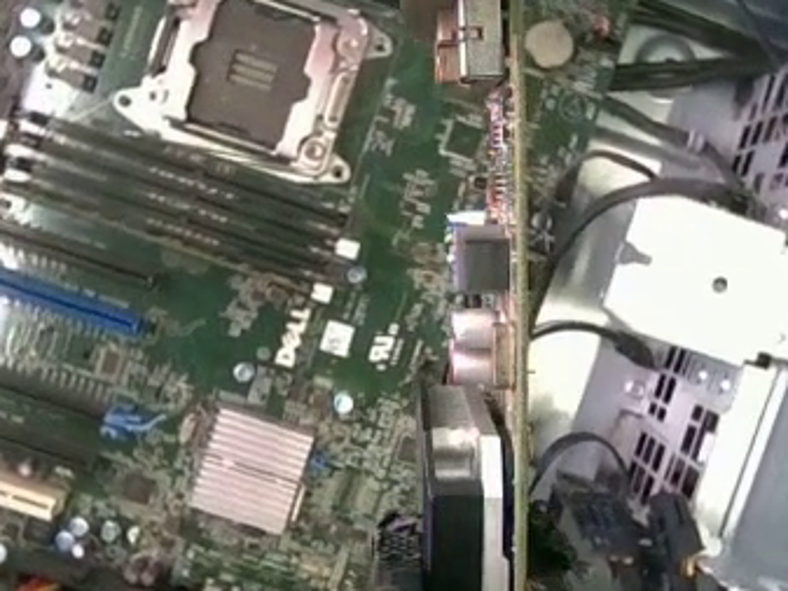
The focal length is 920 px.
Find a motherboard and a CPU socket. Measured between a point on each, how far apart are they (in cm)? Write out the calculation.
Motherboard: pixel (150, 281), depth ~ 38.3 cm
CPU socket: pixel (253, 66), depth ~ 38.3 cm
Difference in the image plane ~ 9.9 cm
Depth difference = 38.3 - 38.3 = 0.0 cm
Distance = sqrt(difference in the image plane**2 + depth difference**2) = sqrt(9.9**2 + 0.0**2) = 9.9 cm
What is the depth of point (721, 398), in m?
0.325
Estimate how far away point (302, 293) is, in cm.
38.8
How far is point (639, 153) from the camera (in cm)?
40.2
